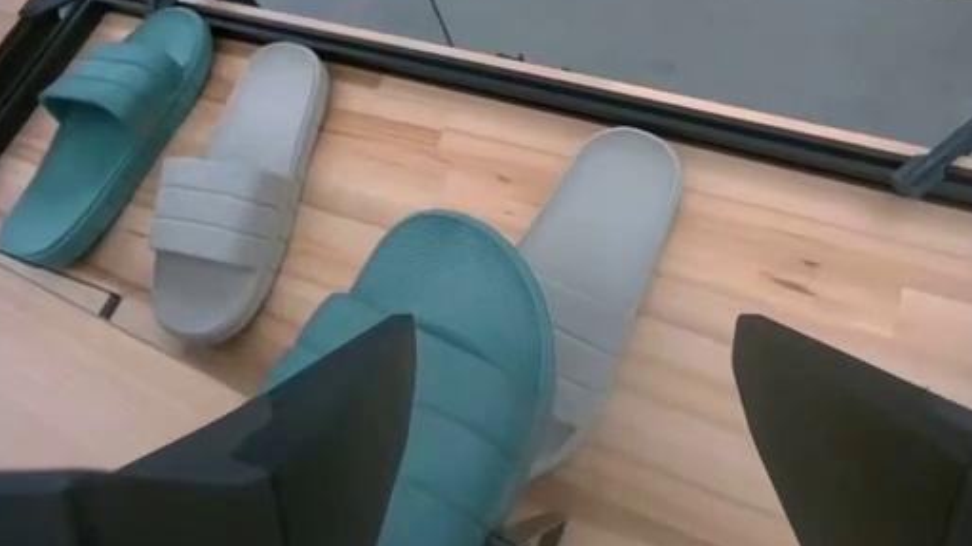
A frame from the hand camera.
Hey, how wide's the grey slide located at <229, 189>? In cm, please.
My estimate is 9.9 centimeters.

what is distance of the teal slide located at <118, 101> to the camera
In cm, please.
Maybe 50.8 centimeters.

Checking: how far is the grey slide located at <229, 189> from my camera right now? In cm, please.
Close to 44.7 centimeters.

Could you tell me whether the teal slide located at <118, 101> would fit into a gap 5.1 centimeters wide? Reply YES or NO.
NO

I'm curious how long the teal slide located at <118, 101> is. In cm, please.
About 25.8 centimeters, I think.

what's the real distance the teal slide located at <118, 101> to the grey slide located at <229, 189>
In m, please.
Looks like 0.157 meters.

